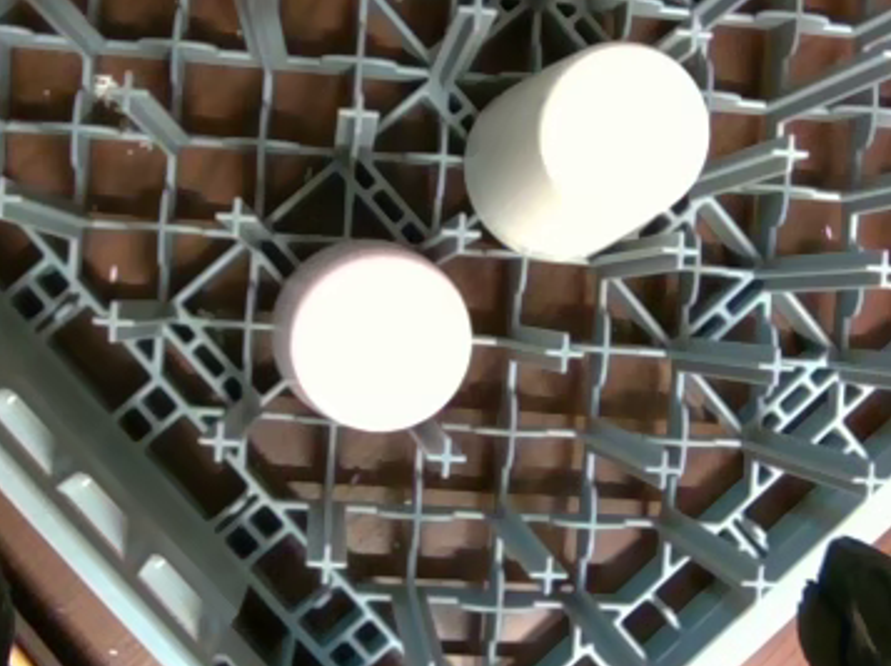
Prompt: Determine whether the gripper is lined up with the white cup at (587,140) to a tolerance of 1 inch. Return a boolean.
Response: false

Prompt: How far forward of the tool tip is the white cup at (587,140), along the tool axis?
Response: 0.187 metres ahead.

